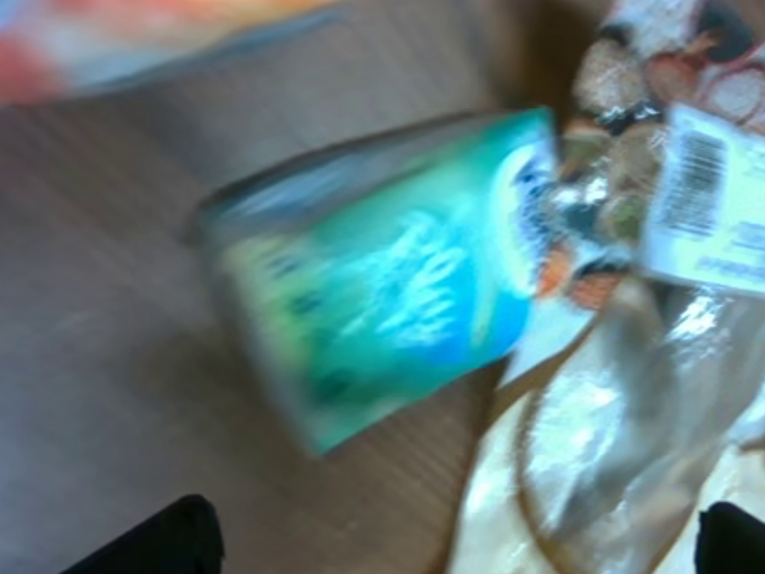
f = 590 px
**Question:** The gripper should point straight at the green packet at <376, 242>. How far must it move in each in-plane direction? In meters, please. Return JSON. Use signs: + is left and down.
**Answer:** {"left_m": 0.020, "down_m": -0.035}

**Question:** How far forward of the tool tip is the green packet at <376, 242>, along the tool axis? In meters, please. Return JSON.
**Answer:** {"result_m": 0.043}

